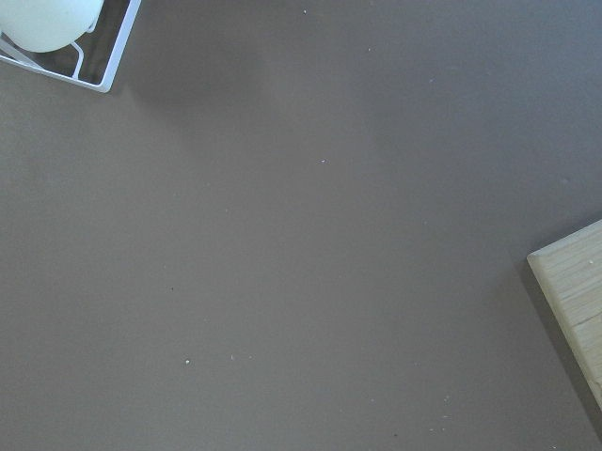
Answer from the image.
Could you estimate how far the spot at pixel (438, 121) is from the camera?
roughly 381 mm
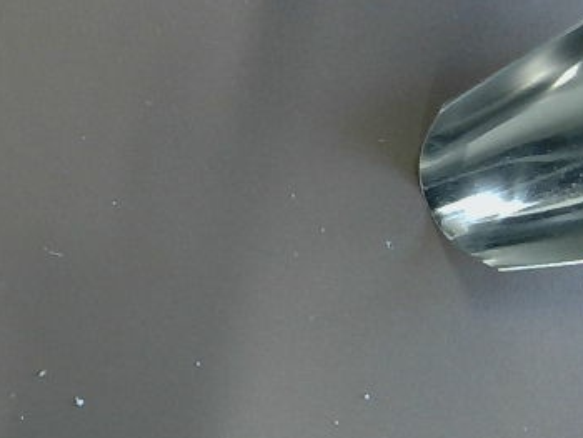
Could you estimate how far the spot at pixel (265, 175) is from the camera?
roughly 317 mm
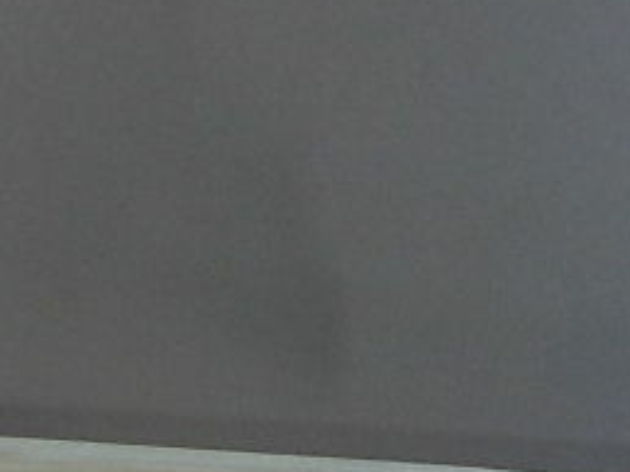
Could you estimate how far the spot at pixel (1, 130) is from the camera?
roughly 236 mm
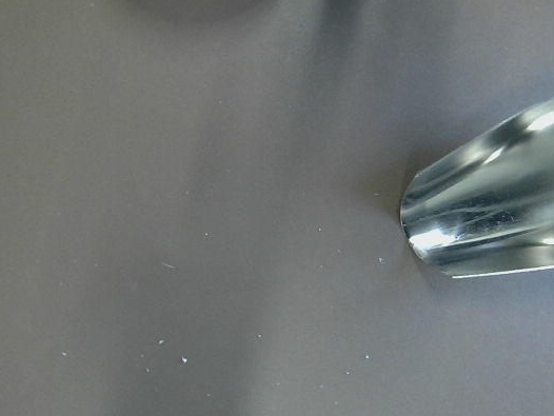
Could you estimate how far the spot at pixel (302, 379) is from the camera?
roughly 314 mm
